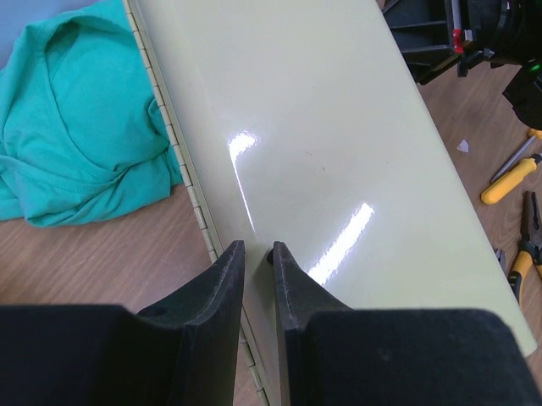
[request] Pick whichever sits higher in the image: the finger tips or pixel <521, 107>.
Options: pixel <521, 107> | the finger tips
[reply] pixel <521, 107>
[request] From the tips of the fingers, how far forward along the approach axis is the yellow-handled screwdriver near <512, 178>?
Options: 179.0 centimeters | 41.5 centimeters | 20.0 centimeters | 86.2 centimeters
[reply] 20.0 centimeters
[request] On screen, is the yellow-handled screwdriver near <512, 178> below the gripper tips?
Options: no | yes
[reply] no
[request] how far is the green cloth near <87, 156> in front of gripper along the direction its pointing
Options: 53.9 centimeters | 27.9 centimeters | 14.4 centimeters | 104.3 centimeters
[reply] 14.4 centimeters
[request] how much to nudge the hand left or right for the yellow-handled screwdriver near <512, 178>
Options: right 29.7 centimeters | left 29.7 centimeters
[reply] right 29.7 centimeters
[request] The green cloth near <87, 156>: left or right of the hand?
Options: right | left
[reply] left
